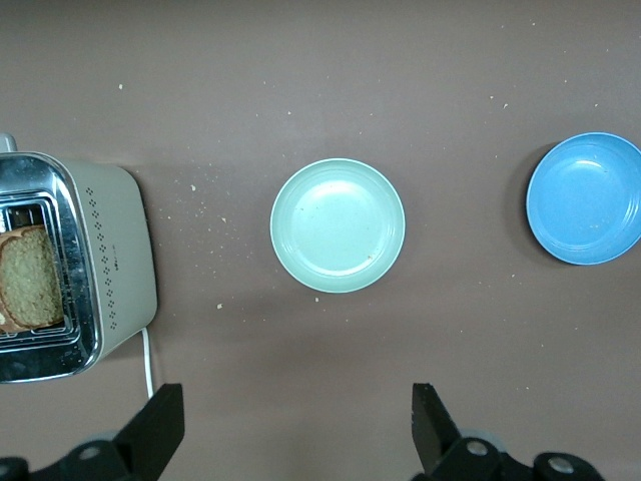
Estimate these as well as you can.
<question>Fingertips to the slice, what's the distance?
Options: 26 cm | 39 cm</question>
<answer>39 cm</answer>
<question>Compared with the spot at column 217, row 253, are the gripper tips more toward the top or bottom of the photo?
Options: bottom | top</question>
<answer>bottom</answer>
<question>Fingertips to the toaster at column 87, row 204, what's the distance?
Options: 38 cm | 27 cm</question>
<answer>38 cm</answer>
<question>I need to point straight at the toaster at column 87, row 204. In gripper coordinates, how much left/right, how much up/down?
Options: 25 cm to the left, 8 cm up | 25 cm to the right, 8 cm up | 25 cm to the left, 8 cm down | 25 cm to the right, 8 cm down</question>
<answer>25 cm to the left, 8 cm up</answer>
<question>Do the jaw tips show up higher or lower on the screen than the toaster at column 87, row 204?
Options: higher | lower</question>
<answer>lower</answer>
